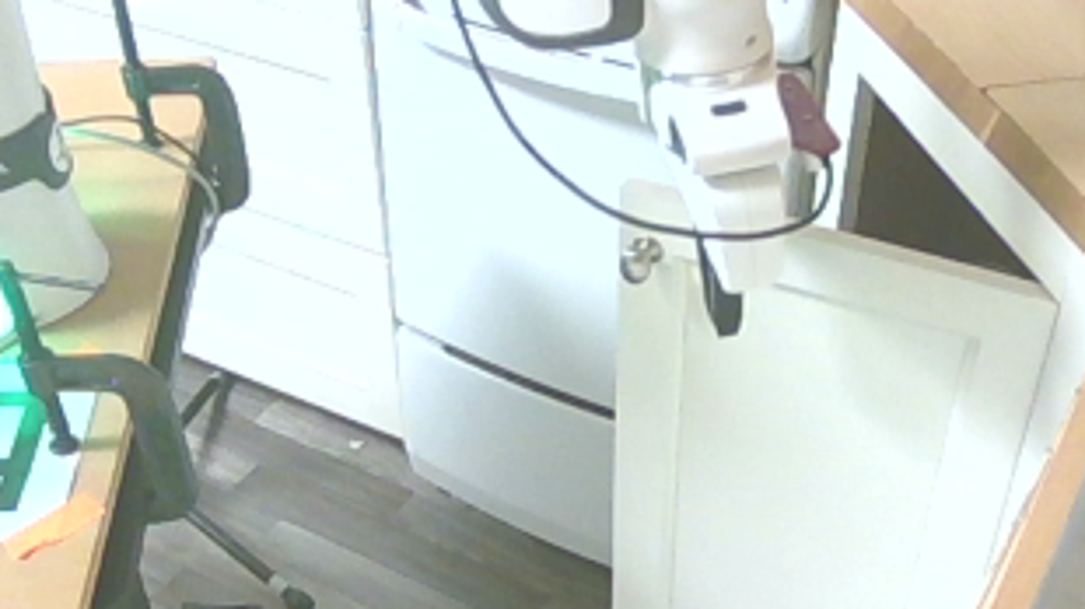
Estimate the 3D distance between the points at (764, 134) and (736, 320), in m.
0.198
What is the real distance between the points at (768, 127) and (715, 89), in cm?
4.2
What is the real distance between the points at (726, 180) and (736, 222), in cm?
2.6
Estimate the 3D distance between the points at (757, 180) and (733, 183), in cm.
1.5
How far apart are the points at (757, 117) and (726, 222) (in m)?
0.064
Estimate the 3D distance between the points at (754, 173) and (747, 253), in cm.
4.9
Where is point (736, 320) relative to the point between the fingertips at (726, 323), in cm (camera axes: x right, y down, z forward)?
0.7, -0.2, -1.3
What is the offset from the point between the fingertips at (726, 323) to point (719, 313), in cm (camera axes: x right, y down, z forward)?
-0.6, -0.7, -2.2
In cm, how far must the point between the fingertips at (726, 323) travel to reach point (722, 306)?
2.9
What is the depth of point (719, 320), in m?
0.962
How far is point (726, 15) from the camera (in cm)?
79.5
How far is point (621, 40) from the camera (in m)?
0.804
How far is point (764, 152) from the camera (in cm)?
80.0
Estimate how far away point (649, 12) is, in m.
0.793
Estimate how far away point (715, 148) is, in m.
0.795
